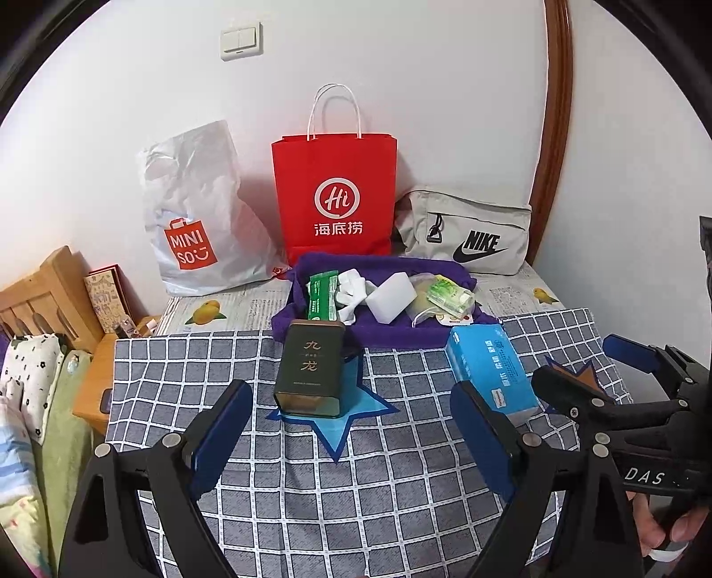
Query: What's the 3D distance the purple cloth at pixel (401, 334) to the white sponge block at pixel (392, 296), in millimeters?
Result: about 73 millimeters
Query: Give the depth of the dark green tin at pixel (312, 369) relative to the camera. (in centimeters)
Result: about 32.0 centimeters
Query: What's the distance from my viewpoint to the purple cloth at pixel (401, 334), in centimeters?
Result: about 40.6 centimeters
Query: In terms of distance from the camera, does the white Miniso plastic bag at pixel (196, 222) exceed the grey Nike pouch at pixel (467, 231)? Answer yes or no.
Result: no
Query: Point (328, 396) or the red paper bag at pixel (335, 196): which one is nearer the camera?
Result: point (328, 396)
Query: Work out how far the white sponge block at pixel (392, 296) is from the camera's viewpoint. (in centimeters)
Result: about 44.9 centimeters
